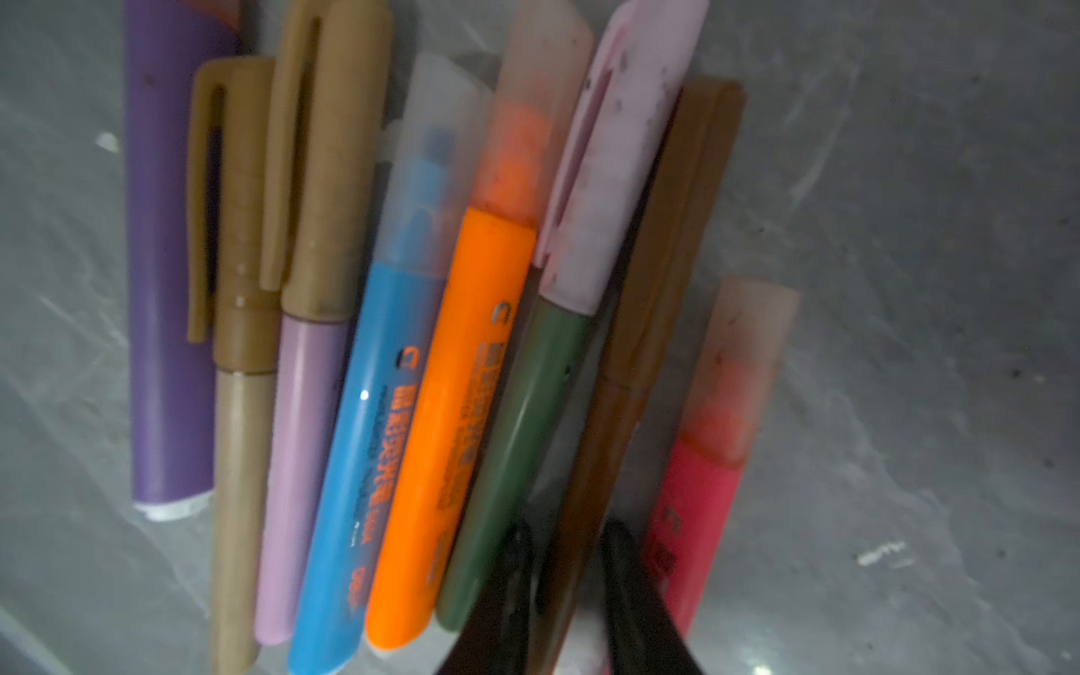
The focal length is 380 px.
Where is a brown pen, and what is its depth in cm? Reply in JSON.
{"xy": [673, 198], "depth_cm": 7.1}
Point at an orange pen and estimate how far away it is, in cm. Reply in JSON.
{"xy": [545, 62], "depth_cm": 7.4}
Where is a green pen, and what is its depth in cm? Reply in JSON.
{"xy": [639, 66], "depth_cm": 7.1}
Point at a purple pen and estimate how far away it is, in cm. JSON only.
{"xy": [178, 34], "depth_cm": 6.7}
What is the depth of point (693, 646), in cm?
10.1
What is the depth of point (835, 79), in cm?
7.8
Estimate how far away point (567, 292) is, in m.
0.08
